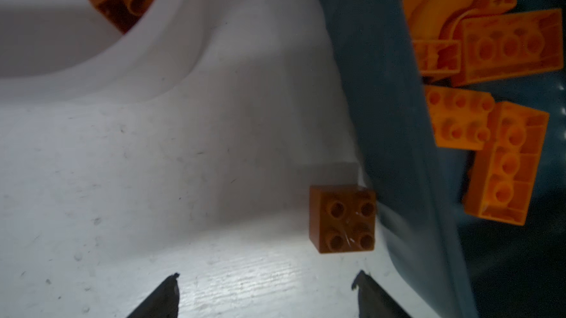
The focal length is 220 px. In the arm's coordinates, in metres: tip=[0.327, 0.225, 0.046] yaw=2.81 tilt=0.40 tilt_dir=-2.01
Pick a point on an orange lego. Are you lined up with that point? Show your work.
Orange lego: at (503, 176)
Going straight down, the gripper lands at: (265, 246)
Error right in the image ≈ 0.145 m
Error up in the image ≈ 0.039 m
Image right, in the arm's axes = (cos(yaw), sin(yaw)) = (cos(2.81), sin(2.81)) = (-0.946, 0.326)
Image up, in the arm's axes = (-sin(yaw), cos(yaw)) = (-0.326, -0.946)
Move = error right · image right + error up · image up = 0.145 · (-0.946, 0.326) + 0.039 · (-0.326, -0.946) = (-0.150, 0.010) m
Goal = tip + move = (0.327, 0.225) + (-0.150, 0.010) = (0.177, 0.235) m
Distance to move = √((-0.150)² + 0.010²) = 0.150 m
Lined up (within 0.02 m)? 0.150 ≥ 0.02, so no
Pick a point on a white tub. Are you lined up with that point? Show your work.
White tub: at (44, 50)
Going straight down, the gripper lands at: (265, 246)
Error right in the image ≈ -0.111 m
Error up in the image ≈ 0.102 m
Image right, in the arm's axes = (cos(yaw), sin(yaw)) = (cos(2.81), sin(2.81)) = (-0.946, 0.326)
Image up, in the arm's axes = (-sin(yaw), cos(yaw)) = (-0.326, -0.946)
Move = error right · image right + error up · image up = -0.111 · (-0.946, 0.326) + 0.102 · (-0.326, -0.946) = (0.072, -0.133) m
Goal = tip + move = (0.327, 0.225) + (0.072, -0.133) = (0.399, 0.092) m
Distance to move = √(0.072² + (-0.133)²) = 0.151 m
Lined up (within 0.02 m)? 0.151 ≥ 0.02, so no
